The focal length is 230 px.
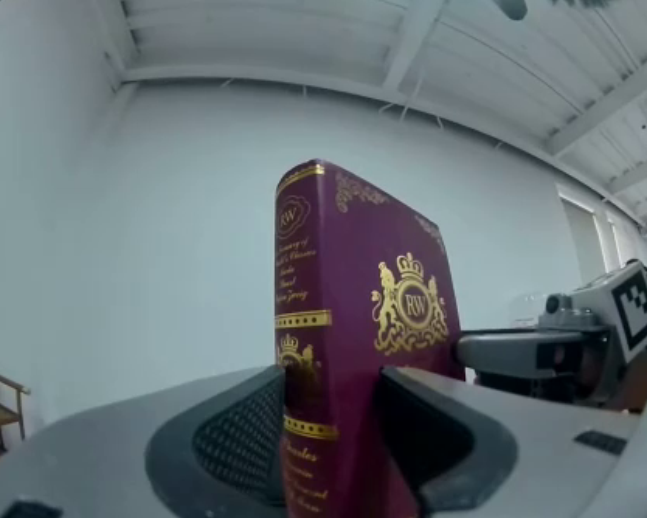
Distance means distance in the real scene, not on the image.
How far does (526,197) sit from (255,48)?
238.8cm

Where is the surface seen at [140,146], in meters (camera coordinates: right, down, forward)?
(-1.108, -0.674, 1.129)

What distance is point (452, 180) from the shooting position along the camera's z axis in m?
1.444

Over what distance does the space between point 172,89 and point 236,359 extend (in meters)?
1.794

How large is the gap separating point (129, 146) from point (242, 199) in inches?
33.41

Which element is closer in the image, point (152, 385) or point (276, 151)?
point (152, 385)

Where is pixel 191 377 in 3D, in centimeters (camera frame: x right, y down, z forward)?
(-61.5, 55.3, 94.7)

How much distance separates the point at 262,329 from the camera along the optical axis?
1.050 meters

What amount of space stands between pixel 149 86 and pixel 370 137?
1636mm

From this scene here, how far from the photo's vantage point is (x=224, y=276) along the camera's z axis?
1.074 metres

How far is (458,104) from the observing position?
1.513m

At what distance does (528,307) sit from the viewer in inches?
42.76

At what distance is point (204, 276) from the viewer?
41.58 inches

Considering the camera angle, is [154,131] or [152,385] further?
[154,131]

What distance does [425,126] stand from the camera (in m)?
1.553

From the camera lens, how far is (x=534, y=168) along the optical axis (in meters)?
1.751

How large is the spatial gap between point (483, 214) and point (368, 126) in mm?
1003

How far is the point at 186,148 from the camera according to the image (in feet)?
3.895

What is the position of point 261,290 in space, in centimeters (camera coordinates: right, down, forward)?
(-29.5, 15.1, 108.8)

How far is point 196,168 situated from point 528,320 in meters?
2.065

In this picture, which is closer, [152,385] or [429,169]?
[152,385]
